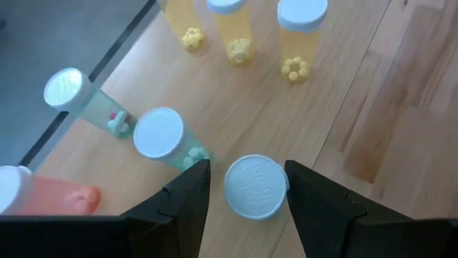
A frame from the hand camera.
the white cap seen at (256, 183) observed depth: 9.5 centimeters
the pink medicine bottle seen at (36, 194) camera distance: 12.5 centimeters
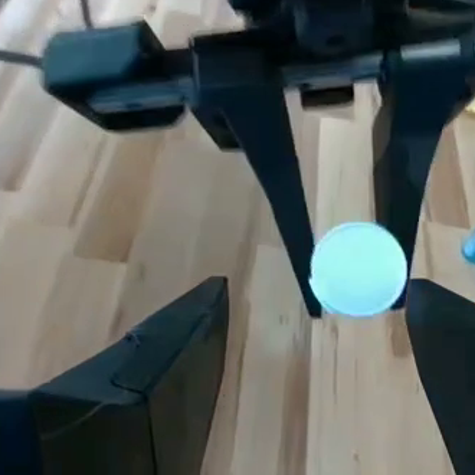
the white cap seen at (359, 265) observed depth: 13.1 centimeters
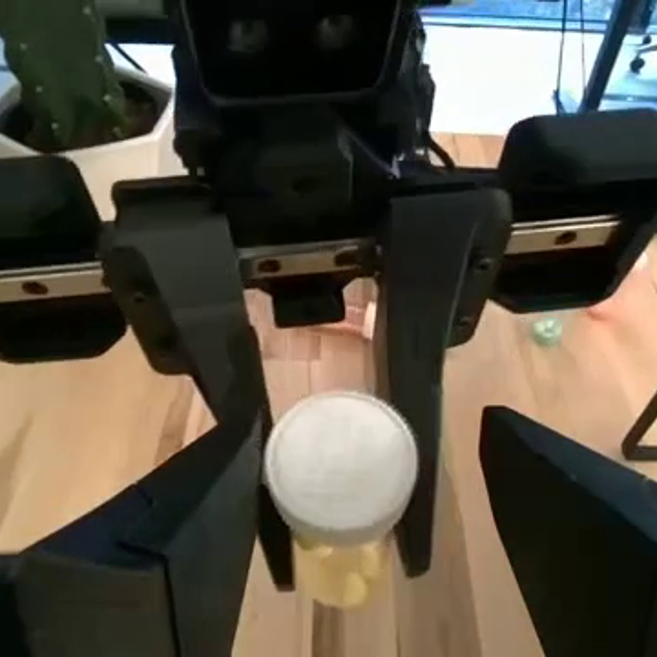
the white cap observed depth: 10.0 centimeters
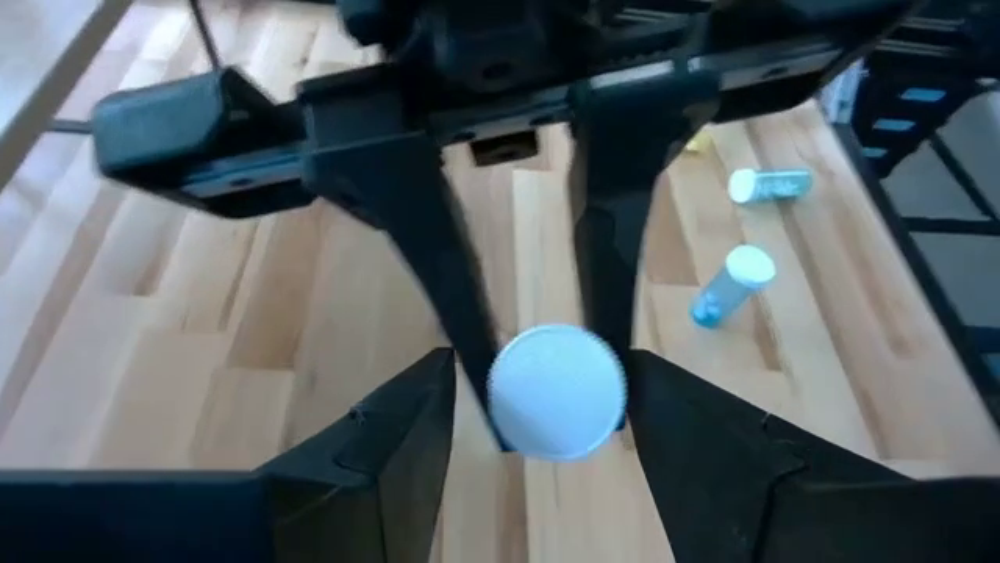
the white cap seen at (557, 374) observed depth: 10.1 centimeters
